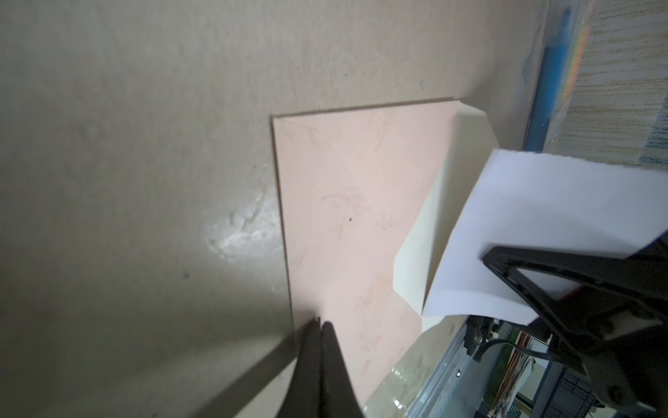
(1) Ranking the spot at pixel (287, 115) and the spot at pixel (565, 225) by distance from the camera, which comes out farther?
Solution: the spot at pixel (565, 225)
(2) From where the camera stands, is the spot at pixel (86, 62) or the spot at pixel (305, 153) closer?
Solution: the spot at pixel (86, 62)
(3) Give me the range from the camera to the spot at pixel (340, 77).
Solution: 7.4 centimetres
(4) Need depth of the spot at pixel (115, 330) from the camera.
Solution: 5.3 centimetres
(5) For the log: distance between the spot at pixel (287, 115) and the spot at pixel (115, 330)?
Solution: 6.3 centimetres
